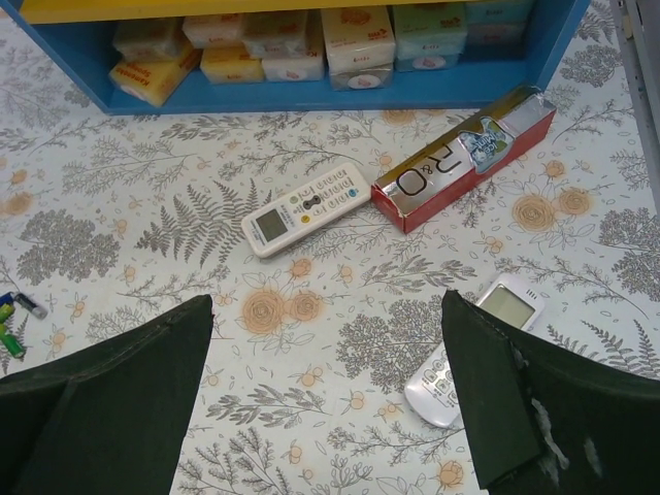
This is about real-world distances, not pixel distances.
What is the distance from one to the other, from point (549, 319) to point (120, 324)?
40.9 centimetres

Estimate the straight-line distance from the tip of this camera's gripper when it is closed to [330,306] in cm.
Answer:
23.8

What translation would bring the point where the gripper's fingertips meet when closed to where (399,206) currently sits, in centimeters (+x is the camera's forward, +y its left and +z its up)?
(21.8, -6.4, 6.0)

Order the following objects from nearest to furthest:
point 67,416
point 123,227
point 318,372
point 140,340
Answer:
point 67,416
point 140,340
point 318,372
point 123,227

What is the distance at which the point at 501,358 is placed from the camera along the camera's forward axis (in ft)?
0.320

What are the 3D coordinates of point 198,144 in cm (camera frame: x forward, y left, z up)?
(47.0, 15.4, 12.5)

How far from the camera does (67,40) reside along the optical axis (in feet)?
1.392

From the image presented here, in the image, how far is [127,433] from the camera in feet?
0.286

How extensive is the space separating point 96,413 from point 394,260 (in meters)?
0.335

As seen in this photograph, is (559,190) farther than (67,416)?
Yes

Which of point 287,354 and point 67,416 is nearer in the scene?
point 67,416

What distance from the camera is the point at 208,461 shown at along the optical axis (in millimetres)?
350

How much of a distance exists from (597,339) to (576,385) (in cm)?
33.9

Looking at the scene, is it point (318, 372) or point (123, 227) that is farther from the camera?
point (123, 227)

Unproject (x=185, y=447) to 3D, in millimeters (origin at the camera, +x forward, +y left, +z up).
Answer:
(357, 129, -173)

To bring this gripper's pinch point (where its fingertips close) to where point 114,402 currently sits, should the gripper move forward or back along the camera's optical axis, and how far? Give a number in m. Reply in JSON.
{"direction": "back", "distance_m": 0.067}

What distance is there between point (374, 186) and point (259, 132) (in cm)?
16.8

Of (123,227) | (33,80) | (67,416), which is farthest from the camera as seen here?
(33,80)

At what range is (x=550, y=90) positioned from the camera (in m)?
0.438

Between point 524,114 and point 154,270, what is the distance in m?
0.398

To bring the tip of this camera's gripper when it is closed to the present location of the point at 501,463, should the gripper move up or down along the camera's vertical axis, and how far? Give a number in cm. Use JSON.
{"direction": "down", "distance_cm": 3.2}

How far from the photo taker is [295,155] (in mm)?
449

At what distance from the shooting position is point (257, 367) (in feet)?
1.225

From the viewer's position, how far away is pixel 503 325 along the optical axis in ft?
0.369

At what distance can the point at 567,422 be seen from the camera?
0.070 m

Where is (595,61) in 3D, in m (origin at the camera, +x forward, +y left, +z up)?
(0.444, -0.294, 0.212)

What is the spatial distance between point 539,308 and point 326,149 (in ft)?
0.871
